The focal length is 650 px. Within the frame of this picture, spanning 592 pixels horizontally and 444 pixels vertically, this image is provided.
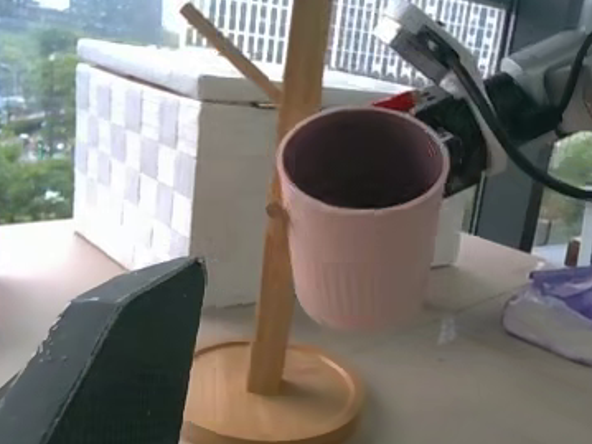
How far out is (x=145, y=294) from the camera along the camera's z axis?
8.1 cm

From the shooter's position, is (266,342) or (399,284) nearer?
(399,284)

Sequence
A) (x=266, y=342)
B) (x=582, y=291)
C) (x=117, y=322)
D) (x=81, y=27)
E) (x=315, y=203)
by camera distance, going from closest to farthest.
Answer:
(x=117, y=322), (x=315, y=203), (x=266, y=342), (x=582, y=291), (x=81, y=27)

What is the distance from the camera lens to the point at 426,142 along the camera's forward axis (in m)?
0.314

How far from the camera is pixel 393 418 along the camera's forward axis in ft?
1.314

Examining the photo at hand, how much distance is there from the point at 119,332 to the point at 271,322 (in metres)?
0.301

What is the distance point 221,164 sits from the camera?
1.682 feet

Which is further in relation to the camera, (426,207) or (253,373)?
(253,373)

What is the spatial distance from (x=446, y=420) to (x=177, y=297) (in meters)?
0.349

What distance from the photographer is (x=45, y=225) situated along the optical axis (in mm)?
701

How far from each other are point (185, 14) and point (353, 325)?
18.0 cm

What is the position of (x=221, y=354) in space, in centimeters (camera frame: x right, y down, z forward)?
(-4.8, 8.8, 44.0)

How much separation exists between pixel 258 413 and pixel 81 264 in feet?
0.950

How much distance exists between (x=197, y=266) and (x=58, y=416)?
0.137ft

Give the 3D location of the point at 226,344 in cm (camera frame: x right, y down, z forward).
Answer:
(-4.6, 8.4, 45.0)

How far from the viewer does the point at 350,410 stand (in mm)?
384

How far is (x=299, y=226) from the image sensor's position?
31.1cm

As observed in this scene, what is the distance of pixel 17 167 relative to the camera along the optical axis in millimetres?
891

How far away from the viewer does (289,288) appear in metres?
0.363

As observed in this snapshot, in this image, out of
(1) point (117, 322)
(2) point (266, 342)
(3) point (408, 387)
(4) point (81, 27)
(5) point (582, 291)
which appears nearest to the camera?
(1) point (117, 322)

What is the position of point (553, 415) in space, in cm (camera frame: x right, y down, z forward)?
(17.3, 13.0, 41.7)

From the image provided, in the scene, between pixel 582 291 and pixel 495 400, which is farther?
pixel 582 291

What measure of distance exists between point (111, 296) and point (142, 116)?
487 mm
